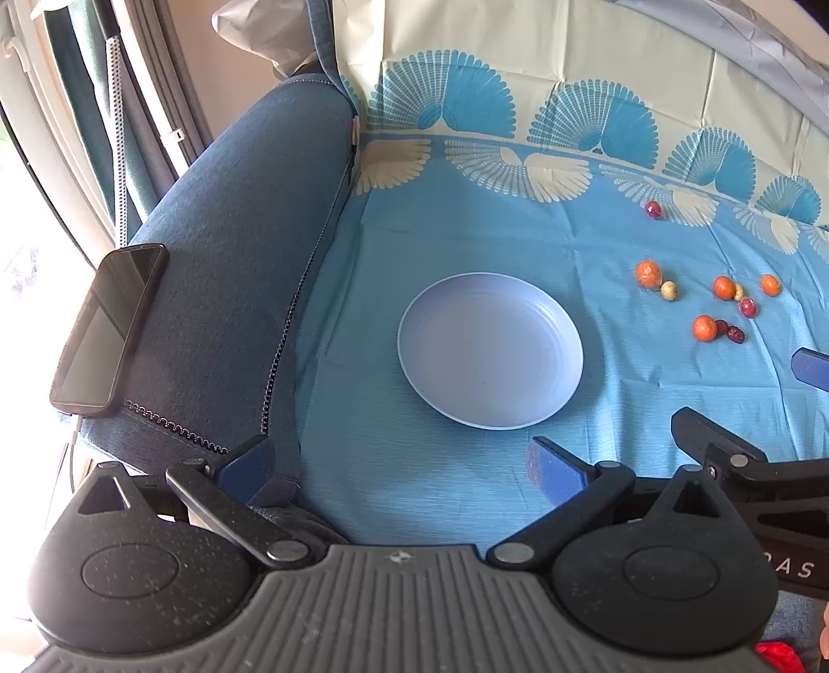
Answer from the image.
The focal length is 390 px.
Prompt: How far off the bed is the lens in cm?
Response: 35.4 cm

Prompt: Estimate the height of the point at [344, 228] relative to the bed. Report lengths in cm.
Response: 0.0 cm

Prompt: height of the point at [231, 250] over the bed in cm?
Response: 13.8 cm

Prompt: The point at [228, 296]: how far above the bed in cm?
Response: 12.7 cm

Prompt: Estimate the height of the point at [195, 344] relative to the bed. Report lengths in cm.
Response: 13.4 cm

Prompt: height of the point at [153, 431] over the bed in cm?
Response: 14.0 cm

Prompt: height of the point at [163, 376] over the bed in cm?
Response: 14.4 cm

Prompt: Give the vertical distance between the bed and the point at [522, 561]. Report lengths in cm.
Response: 28.5 cm

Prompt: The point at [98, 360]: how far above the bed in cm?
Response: 17.1 cm

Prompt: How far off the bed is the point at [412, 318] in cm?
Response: 2.0 cm

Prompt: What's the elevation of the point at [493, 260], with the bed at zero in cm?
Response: 0.0 cm

